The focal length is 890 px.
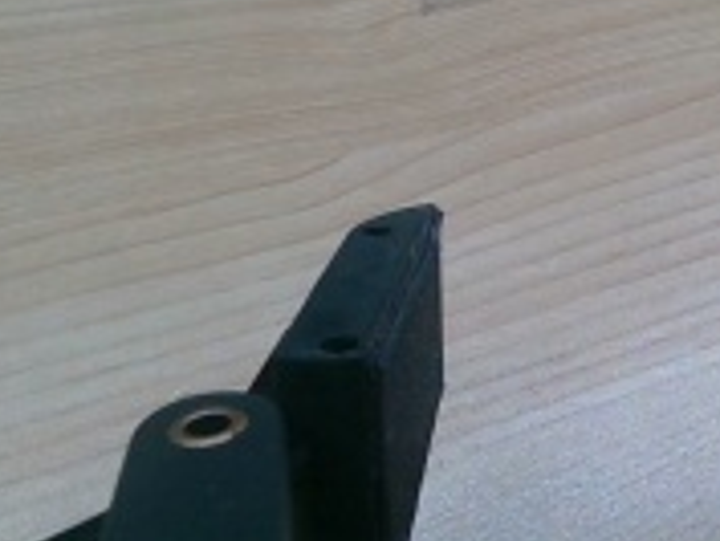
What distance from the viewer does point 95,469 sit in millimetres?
156

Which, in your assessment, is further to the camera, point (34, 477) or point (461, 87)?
point (461, 87)

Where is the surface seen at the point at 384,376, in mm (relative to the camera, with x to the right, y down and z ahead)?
(2, 9, 74)

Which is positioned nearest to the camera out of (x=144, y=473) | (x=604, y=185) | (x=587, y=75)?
(x=144, y=473)

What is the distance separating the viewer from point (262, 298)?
0.176 meters

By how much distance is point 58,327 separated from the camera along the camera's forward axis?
0.176 m

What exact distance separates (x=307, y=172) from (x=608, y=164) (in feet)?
0.220

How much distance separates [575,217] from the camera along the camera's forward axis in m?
0.183

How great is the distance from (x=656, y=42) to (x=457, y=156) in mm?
70

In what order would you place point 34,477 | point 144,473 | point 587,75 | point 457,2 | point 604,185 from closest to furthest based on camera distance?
point 144,473, point 34,477, point 604,185, point 587,75, point 457,2

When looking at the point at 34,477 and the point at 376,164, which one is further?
the point at 376,164

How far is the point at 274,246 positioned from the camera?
18.5cm

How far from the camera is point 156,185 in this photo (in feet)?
0.657

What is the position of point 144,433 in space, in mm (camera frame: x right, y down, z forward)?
(-16, 12, 72)

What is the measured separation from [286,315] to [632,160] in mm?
84

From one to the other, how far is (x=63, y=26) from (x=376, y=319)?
19.4 centimetres

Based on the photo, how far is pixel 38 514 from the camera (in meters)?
0.151

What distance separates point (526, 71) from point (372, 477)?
162 mm

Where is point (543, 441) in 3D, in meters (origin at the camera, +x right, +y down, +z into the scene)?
(0.031, 0.029, 0.149)

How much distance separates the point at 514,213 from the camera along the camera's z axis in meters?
0.185

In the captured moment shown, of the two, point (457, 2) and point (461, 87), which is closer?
point (461, 87)

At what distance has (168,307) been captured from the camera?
0.177 meters
